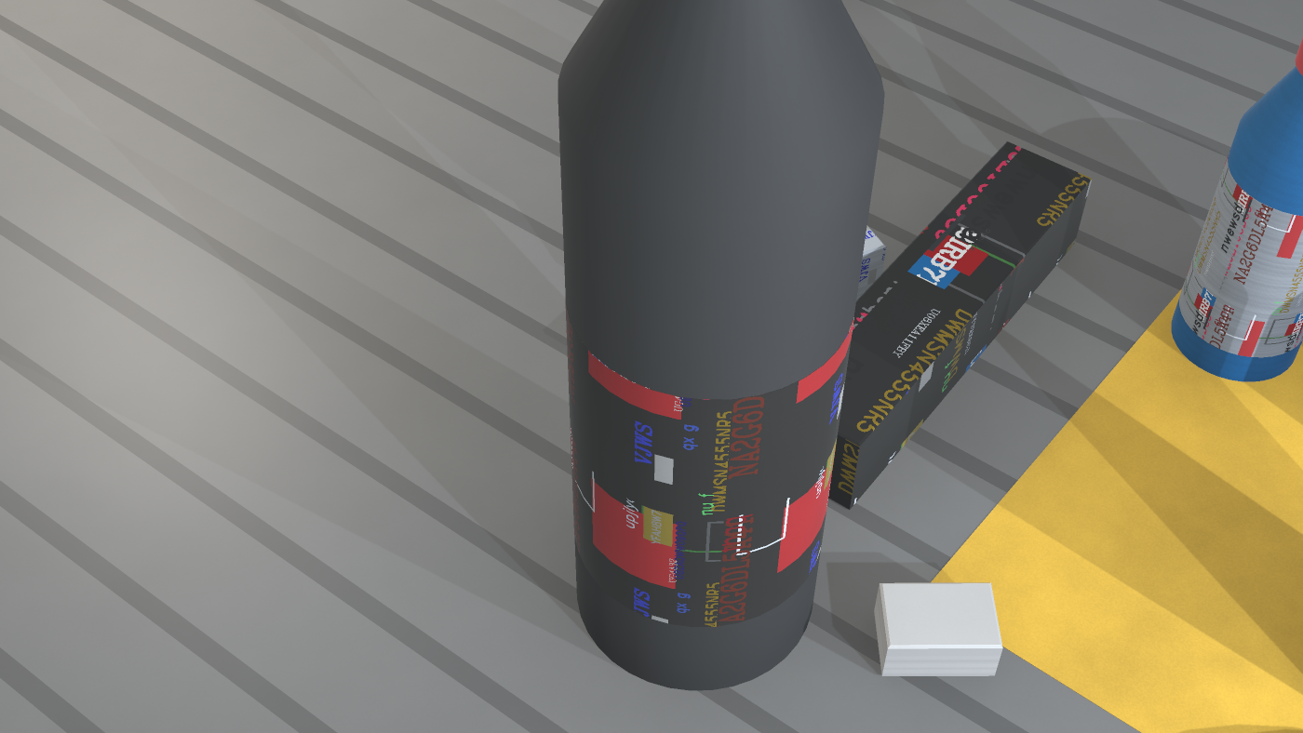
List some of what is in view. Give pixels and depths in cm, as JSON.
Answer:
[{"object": "box", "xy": [948, 304], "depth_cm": 66.5}]

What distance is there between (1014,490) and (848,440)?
8.0 cm

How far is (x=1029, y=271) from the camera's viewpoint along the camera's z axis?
2.310 ft

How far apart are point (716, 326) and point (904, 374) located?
203 millimetres

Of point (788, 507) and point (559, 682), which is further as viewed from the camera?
point (559, 682)

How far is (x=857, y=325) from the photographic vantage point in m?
0.66

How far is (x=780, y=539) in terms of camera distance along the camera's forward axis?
0.54m

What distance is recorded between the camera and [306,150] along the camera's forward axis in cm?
78.7

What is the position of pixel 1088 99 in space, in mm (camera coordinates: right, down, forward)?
(215, -131, 820)

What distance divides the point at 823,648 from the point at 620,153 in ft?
0.81

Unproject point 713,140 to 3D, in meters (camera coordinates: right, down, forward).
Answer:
(0.015, -0.056, 0.414)

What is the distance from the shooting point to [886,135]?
80.0 cm

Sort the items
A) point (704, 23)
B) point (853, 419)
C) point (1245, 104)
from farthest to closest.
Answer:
point (1245, 104) → point (853, 419) → point (704, 23)

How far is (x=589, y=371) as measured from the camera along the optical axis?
0.49 meters

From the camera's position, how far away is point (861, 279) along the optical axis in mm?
710

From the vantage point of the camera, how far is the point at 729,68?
408 millimetres

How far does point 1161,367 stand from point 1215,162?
144mm

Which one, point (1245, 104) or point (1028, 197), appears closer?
point (1028, 197)
